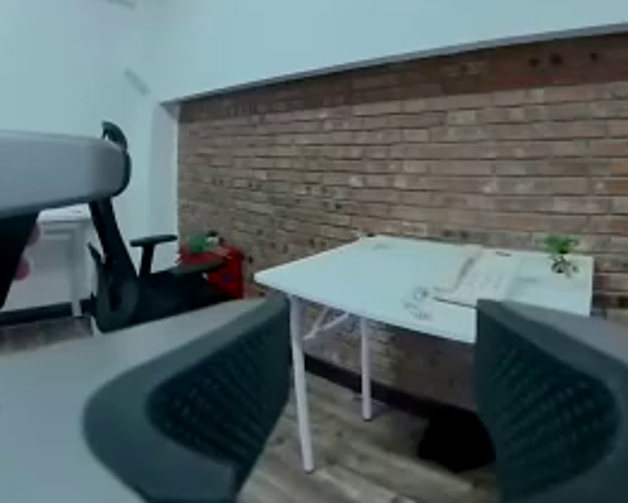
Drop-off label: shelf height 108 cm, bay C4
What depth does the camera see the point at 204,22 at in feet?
That's 6 feet.
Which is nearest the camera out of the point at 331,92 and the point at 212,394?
That would be the point at 212,394.
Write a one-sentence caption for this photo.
A white table with a small green plant on it stands against a brick wall in a room with a black office chair.
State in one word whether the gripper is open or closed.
Open
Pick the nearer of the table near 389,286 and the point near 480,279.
Pretty sure it's the point near 480,279.
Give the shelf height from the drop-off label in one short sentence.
The shelf height on the label is 108 cm.
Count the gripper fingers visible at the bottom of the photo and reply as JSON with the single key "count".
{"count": 2}
